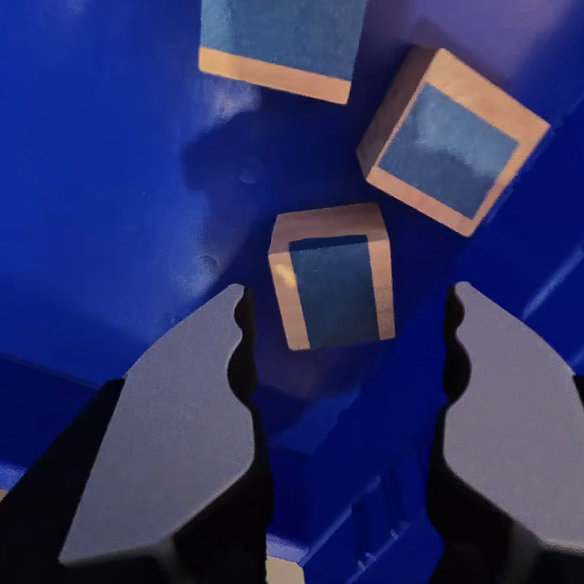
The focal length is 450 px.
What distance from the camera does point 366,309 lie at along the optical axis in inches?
5.98

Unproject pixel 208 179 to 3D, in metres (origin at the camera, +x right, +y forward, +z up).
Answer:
(-0.028, 0.175, 0.041)

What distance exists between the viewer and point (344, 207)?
0.565 ft

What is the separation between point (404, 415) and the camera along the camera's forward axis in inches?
6.96

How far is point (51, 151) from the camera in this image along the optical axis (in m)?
0.174

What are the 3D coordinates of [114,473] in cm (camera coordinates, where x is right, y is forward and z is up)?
(-2.7, 7.5, -3.0)

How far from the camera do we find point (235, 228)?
0.183m

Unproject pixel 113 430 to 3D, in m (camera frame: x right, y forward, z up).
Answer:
(-0.031, 0.084, -0.025)

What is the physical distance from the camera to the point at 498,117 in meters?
0.119

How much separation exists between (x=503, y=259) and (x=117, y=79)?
0.479 feet

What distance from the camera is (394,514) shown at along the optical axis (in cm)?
16.1

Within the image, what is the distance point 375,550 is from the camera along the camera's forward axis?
0.162 metres

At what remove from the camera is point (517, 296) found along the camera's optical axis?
0.142 m
